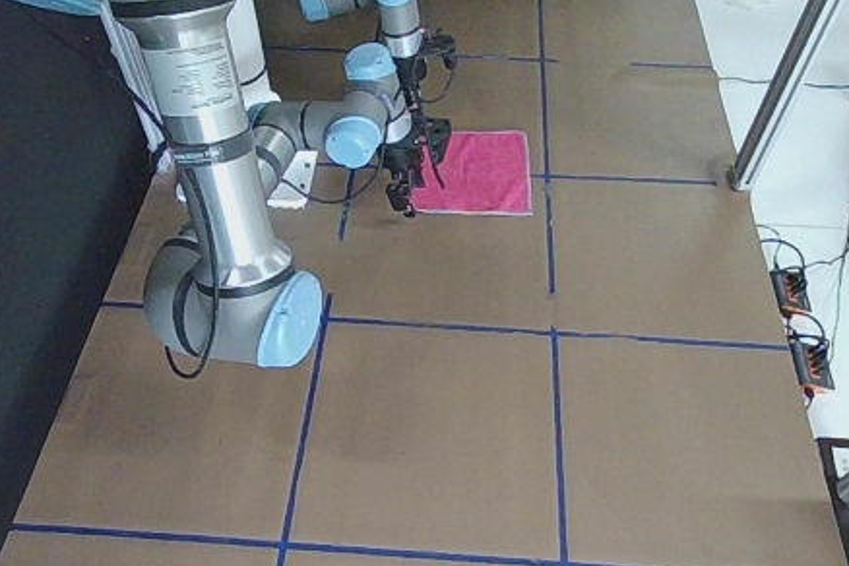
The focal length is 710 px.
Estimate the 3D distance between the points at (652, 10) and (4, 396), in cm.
171.0
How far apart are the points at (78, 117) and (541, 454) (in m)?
1.030
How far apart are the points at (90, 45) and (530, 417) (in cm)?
103.3
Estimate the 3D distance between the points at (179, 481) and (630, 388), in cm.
73.1
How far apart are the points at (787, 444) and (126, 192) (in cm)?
137.8
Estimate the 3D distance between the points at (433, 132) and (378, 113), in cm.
14.9
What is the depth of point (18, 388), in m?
1.205
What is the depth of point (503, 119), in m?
1.565
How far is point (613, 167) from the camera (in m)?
1.474
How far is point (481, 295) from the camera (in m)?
1.282
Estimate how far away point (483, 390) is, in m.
1.166
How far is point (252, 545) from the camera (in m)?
1.018
